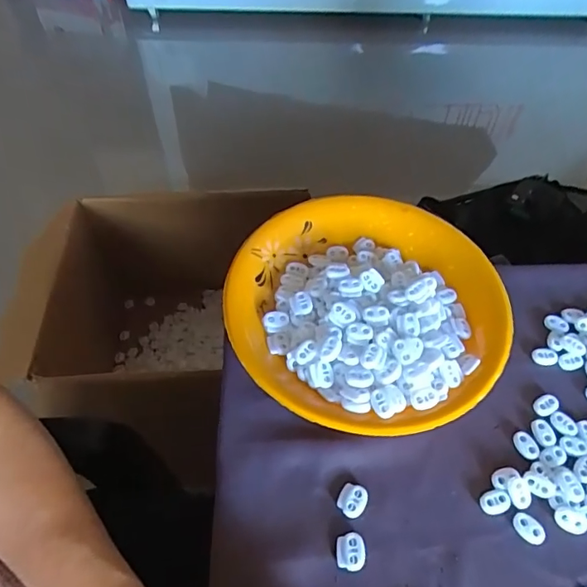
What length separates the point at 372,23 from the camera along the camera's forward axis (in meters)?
2.16

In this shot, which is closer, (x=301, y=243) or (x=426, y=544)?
(x=426, y=544)

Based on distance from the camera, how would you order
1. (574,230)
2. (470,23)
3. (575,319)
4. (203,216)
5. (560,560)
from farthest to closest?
(470,23) → (203,216) → (574,230) → (575,319) → (560,560)

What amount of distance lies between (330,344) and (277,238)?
133 millimetres

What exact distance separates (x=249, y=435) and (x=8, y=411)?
161 mm

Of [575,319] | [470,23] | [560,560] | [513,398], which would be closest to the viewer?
[560,560]

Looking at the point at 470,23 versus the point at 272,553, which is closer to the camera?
the point at 272,553

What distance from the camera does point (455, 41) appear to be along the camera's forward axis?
2229mm

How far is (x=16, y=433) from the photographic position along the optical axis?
32.1cm

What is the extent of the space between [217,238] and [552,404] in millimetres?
715

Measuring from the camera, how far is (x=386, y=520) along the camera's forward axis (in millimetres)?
345

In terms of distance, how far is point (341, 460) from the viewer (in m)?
0.37

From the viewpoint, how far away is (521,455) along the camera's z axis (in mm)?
373

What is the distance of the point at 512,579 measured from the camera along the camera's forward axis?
0.32 metres

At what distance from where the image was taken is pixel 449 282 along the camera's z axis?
0.46 metres

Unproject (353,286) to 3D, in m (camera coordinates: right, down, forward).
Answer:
(0.054, -0.007, 0.424)

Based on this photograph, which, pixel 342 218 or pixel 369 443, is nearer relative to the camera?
pixel 369 443

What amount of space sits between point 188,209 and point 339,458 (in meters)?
0.65

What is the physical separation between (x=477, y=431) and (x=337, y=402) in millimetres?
121

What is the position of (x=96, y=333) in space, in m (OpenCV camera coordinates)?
(-0.422, 0.084, 1.079)

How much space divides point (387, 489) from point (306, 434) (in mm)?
73

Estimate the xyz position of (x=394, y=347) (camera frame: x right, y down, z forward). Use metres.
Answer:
(0.081, 0.043, 0.381)

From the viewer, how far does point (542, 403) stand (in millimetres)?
395
